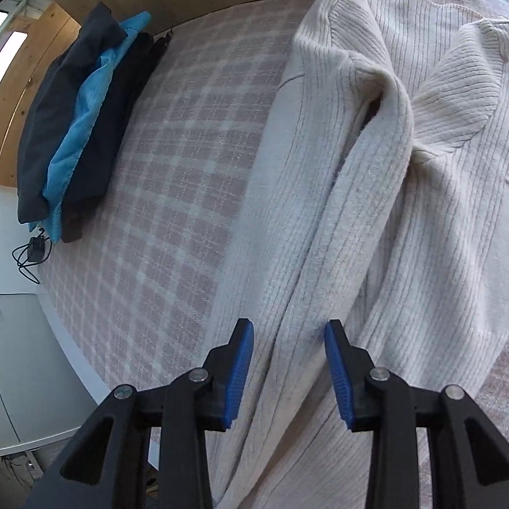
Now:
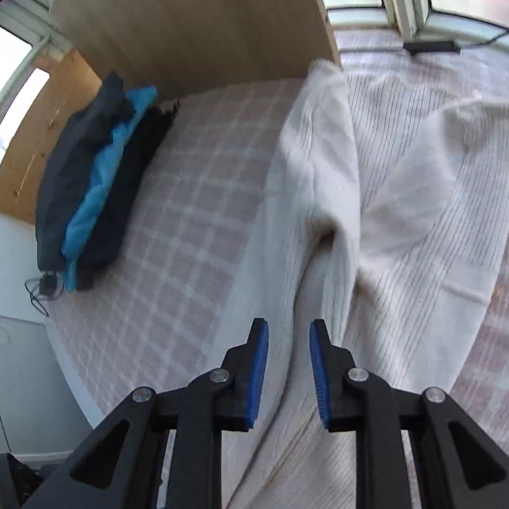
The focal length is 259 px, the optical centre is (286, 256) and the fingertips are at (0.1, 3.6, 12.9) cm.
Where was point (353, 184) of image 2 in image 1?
[392, 72]
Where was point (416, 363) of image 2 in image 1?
[489, 268]
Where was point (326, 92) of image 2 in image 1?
out of view
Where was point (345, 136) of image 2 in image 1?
[370, 33]
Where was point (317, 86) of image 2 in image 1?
out of view
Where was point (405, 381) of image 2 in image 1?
[481, 288]
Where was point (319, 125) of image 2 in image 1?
[338, 25]
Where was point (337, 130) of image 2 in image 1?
[360, 28]
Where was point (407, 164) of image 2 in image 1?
[449, 61]
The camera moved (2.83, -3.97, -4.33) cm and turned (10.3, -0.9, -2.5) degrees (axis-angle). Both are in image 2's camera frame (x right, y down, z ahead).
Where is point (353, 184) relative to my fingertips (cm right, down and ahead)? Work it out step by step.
Same point in image 1: (392, 72)
Lens distortion: too large to triangulate
Estimated depth ≈ 18.4 cm
Right of the camera ≈ 5.0 cm
Down from the camera ≈ -5.4 cm
Offset = (right, down, depth) − fingertips = (5.0, -5.4, 18.4) − (0.1, 3.6, 12.9) = (4.9, -9.0, 5.5) cm
If I closed now, would that point be between the fingertips? no
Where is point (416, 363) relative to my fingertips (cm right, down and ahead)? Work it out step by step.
Same point in image 1: (489, 268)
Lens distortion: too large to triangulate
Estimated depth ≈ 15.2 cm
Right of the camera ≈ 9.0 cm
Down from the camera ≈ 7.5 cm
Offset = (right, down, depth) − fingertips = (9.0, 7.5, 15.2) − (0.1, 3.6, 12.9) = (8.9, 3.9, 2.3) cm
If I closed now, would that point be between the fingertips? no
